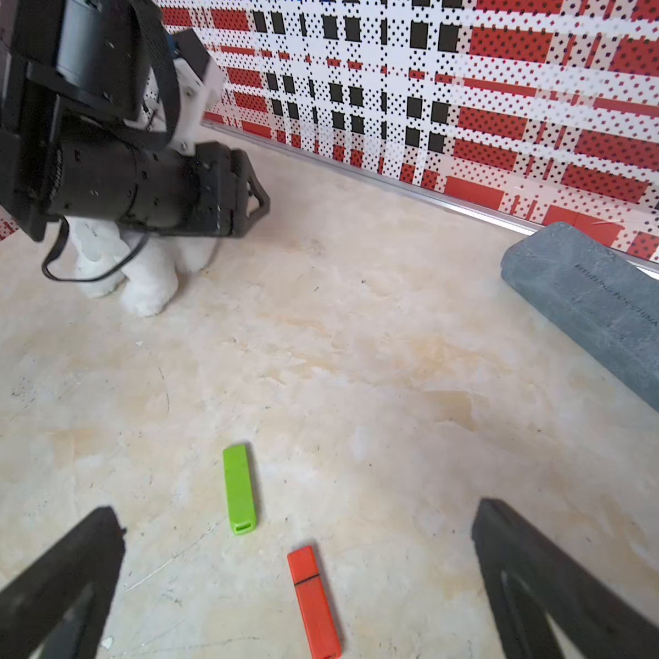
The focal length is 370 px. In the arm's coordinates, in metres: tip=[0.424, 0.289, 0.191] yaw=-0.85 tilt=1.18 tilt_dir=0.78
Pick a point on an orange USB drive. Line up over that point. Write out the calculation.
Orange USB drive: at (318, 621)
Where the gripper would land: (335, 612)
Gap right in the picture: about -0.010 m
Gap up in the picture: about -0.004 m
Picture right, in the arm's axes = (cos(yaw), sin(yaw)) = (cos(-0.85), sin(-0.85)) = (0.660, -0.751)
Picture up, in the arm's axes = (-sin(yaw), cos(yaw)) = (0.751, 0.660)
Move = gap right * picture right + gap up * picture up = -0.010 * (0.660, -0.751) + (-0.004) * (0.751, 0.660) = (-0.010, 0.005) m
New position = tip + move = (0.424, 0.289) + (-0.010, 0.005) = (0.414, 0.294) m
Length of the move = sqrt((-0.010)^2 + 0.005^2) = 0.011 m
Lined up before moving (within 0.02 m)? 0.011 < 0.02, so yes
